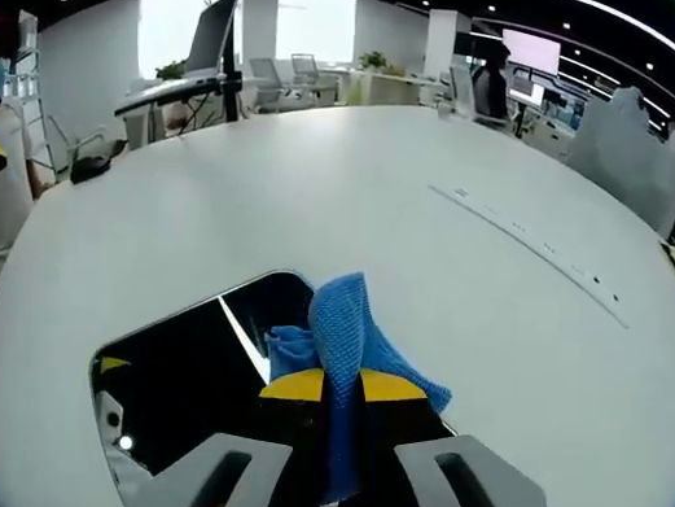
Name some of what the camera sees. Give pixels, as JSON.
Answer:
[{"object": "mirror", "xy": [184, 372]}]

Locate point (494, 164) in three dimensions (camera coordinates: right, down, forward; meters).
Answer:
(0.293, -0.165, 0.429)

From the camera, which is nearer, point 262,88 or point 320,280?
point 320,280

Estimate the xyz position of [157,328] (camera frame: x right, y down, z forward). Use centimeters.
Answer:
(-11.2, 4.8, 13.9)

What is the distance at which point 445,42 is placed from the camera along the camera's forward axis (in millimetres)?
4227

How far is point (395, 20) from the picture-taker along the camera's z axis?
13.382 ft

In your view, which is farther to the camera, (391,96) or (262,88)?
(391,96)

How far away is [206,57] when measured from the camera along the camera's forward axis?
504mm

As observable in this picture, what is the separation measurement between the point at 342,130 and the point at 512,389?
497mm

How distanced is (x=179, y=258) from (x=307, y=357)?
14.2 cm

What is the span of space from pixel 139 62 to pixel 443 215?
14.912 feet

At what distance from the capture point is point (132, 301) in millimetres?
157

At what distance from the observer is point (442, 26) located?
408.5 cm

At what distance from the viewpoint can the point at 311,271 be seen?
19.4 cm

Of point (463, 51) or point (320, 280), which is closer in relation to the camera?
point (320, 280)

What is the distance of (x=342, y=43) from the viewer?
13.038ft

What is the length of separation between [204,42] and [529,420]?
93.6cm

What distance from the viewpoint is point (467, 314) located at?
17.0 cm
